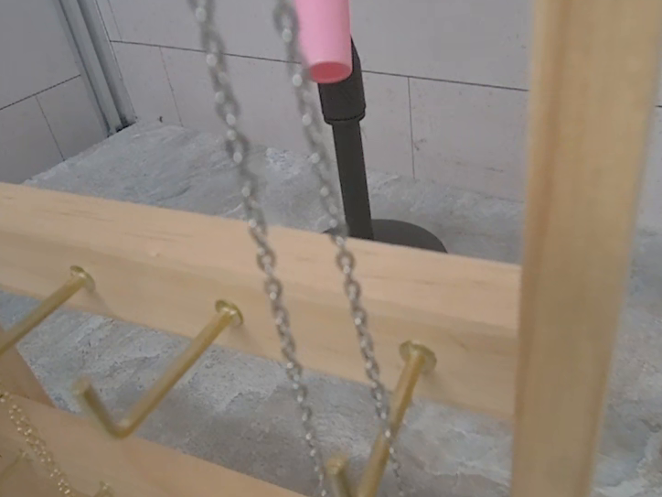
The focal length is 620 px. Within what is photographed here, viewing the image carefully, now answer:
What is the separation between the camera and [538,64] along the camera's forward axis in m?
0.06

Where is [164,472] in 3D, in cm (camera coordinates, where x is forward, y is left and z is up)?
(20.2, 5.3, -6.9)

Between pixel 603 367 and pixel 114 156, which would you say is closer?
pixel 603 367

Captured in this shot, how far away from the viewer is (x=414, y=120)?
1.690 feet

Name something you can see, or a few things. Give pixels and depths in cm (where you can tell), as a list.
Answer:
- jewelry display stand (587, 188): 6.5 cm
- silver necklace (267, 261)

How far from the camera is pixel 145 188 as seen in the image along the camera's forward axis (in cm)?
59.4

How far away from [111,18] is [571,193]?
2.397 feet

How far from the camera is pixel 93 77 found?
2.457 feet

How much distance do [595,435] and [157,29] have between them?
2.193 feet

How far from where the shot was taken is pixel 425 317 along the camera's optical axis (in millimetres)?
98

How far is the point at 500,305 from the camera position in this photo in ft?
0.31

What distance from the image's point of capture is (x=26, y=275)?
0.15 m

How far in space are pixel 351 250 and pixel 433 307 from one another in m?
0.02

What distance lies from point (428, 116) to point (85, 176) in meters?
0.34

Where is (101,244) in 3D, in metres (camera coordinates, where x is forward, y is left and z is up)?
(0.132, 0.046, 0.000)

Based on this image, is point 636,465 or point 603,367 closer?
point 603,367

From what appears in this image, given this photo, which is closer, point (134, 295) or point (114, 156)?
point (134, 295)

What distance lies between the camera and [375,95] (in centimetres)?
53.0
